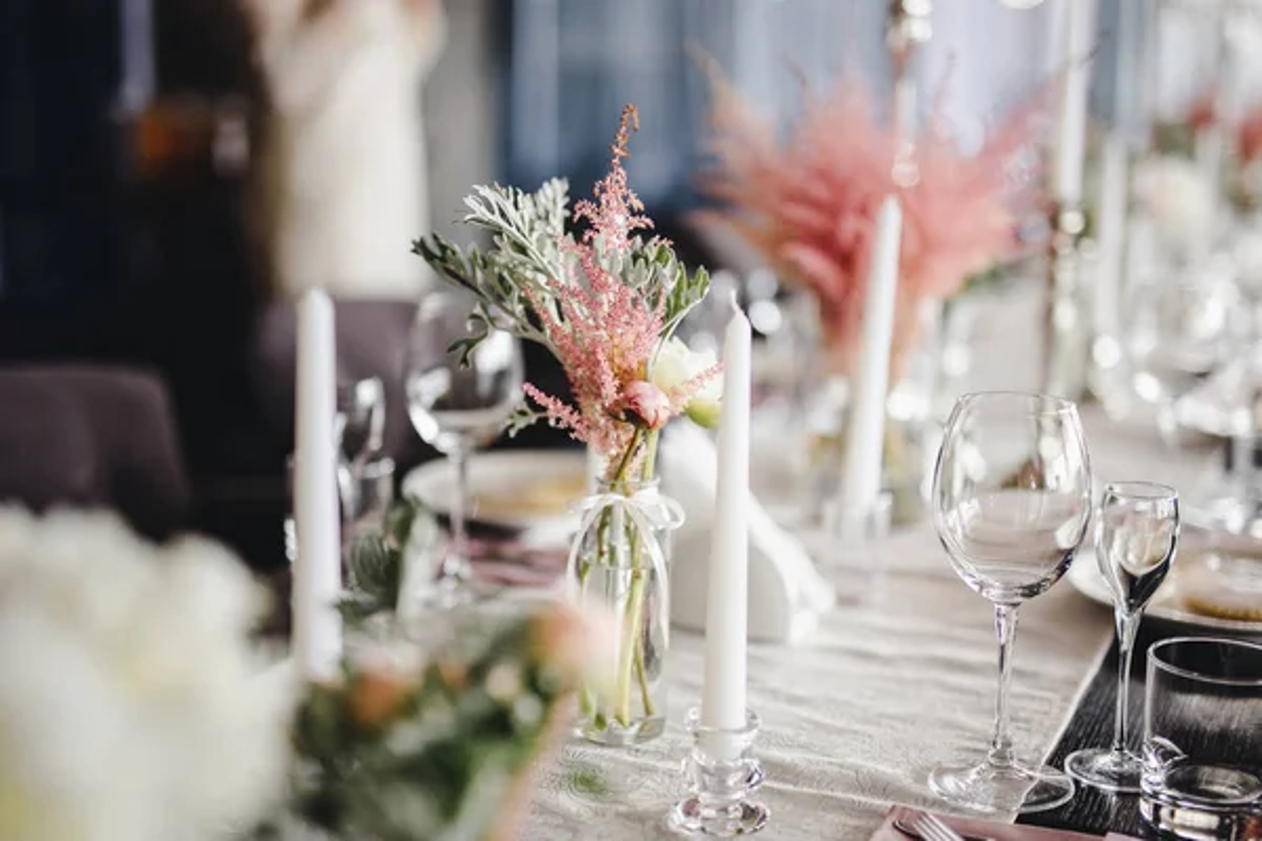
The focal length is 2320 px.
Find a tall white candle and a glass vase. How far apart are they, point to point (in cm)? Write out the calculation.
Tall white candle: pixel (730, 551), depth ≈ 117.1 cm
Glass vase: pixel (629, 604), depth ≈ 130.8 cm
Difference across the image ≈ 6.3 cm
Depth difference = 130.8 − 117.1 = 13.7 cm
Distance = √(difference across the image² + depth difference²) = √(6.3² + 13.7²) = 15.1 cm
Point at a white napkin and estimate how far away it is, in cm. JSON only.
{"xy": [768, 551], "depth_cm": 149.3}
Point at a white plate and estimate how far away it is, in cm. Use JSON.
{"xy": [512, 490], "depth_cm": 180.6}
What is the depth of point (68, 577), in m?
0.92
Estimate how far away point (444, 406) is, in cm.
159.5
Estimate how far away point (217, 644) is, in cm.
90.3
